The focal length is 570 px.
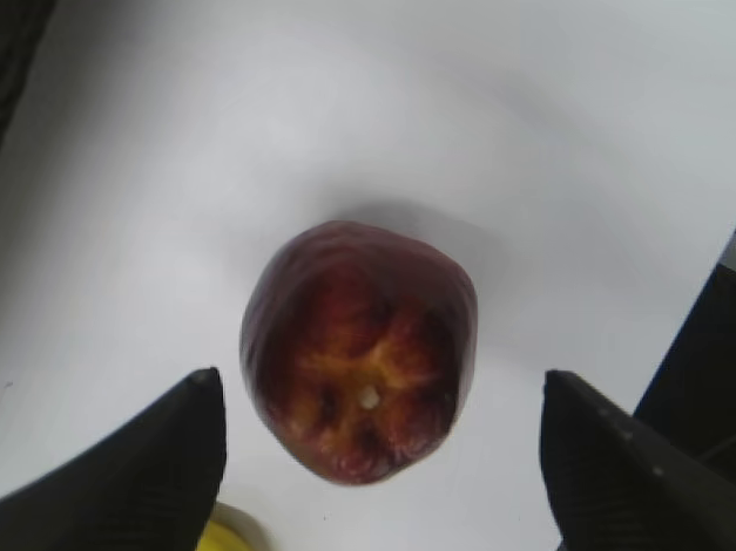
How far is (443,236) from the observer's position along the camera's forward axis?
0.592ft

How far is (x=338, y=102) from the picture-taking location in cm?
17.2

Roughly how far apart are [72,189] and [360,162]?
8.8cm

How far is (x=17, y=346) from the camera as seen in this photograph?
19.0 centimetres

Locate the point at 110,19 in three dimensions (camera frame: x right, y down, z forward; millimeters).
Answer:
(-72, -72, 162)

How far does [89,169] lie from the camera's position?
0.18m

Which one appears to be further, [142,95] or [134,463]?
[142,95]

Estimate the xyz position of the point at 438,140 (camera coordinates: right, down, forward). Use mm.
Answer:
(22, -42, 176)

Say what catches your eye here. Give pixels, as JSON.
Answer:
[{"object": "orange-yellow dimple", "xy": [360, 348]}]

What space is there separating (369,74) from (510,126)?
4.5 cm

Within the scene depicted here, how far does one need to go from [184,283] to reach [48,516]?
12.0cm

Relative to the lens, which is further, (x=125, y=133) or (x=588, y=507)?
(x=125, y=133)

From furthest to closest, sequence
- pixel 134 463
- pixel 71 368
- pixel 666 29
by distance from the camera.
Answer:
pixel 71 368 → pixel 666 29 → pixel 134 463

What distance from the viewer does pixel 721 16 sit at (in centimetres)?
16.3

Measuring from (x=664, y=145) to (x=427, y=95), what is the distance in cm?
7.3

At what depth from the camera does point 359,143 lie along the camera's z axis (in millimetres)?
175

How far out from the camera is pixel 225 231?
0.18 metres

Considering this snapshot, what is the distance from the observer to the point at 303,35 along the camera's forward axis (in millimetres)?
167
